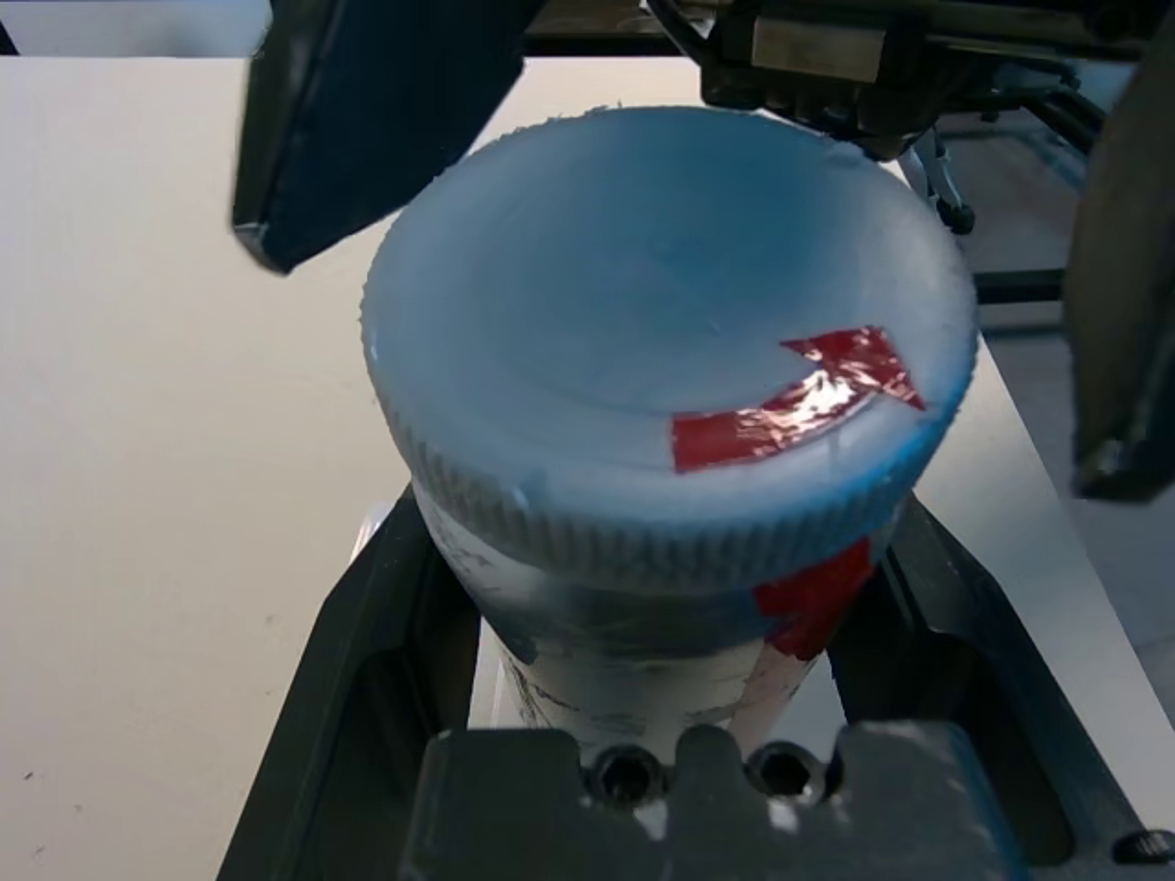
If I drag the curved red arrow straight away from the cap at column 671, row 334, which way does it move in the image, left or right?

Right.

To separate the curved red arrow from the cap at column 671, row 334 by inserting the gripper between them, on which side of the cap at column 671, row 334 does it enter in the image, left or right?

Right.

